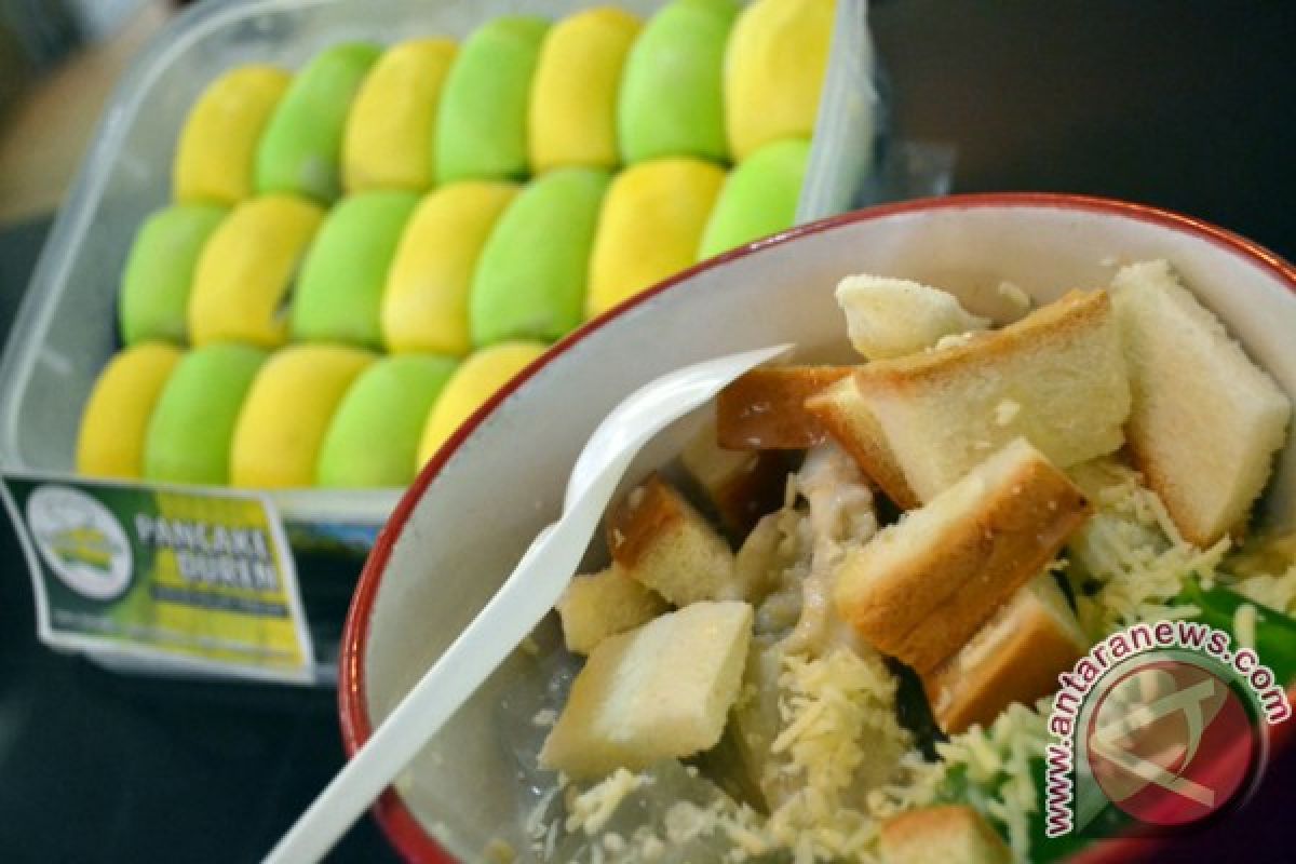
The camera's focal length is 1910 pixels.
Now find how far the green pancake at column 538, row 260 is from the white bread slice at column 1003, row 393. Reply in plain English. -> Approximately 29.9cm.
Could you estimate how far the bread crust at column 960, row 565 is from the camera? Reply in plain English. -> 26.0cm.
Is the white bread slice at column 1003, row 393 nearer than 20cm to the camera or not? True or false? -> False.
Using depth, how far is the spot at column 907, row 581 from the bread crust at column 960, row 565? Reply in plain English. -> Roughly 0.8cm.
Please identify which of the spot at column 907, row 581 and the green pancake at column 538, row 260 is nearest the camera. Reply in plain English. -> Closer: the spot at column 907, row 581
